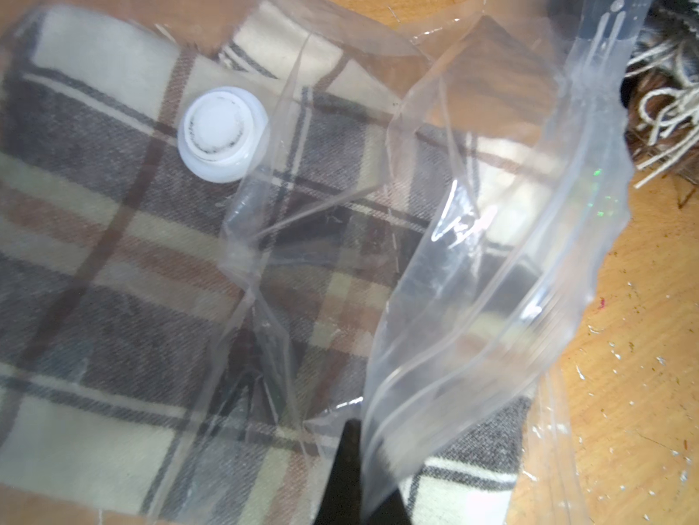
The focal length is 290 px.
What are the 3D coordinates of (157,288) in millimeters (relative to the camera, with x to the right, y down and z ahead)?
(-98, 12, 150)

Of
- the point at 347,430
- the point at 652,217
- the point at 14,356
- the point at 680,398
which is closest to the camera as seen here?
the point at 347,430

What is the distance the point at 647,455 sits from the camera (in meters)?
0.242

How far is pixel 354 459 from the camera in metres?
0.074

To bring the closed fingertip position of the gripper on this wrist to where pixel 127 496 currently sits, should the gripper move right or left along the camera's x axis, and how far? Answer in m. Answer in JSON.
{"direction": "left", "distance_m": 0.110}

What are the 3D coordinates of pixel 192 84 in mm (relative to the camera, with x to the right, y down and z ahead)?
(-89, -94, 165)

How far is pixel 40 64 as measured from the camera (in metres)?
0.148

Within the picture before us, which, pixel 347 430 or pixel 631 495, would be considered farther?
pixel 631 495

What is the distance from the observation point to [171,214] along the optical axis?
0.155 meters

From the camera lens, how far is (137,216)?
6.03 inches

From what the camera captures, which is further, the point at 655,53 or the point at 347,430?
the point at 655,53

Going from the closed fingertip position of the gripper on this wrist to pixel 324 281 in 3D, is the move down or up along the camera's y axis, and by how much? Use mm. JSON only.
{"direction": "up", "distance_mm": 40}

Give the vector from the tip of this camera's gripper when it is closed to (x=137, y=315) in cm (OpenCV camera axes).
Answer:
(-10.7, -2.6, 5.2)

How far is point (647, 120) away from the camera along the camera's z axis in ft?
0.846

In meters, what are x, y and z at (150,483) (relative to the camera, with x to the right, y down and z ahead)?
(-0.100, 0.103, 0.146)

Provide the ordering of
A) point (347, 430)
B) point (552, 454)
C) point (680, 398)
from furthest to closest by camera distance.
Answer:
point (680, 398), point (552, 454), point (347, 430)

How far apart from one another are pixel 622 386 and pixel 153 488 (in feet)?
1.138

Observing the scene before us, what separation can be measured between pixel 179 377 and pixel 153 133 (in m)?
0.122

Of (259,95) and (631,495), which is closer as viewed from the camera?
(259,95)

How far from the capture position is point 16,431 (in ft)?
0.440

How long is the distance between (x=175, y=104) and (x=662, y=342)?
1.391 feet

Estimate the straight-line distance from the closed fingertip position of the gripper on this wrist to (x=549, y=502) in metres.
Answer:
0.226

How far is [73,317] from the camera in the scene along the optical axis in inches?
5.63

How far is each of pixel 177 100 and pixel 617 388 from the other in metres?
0.382

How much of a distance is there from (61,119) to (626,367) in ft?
1.406

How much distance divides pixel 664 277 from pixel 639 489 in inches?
7.02

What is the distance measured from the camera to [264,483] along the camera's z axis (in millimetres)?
159
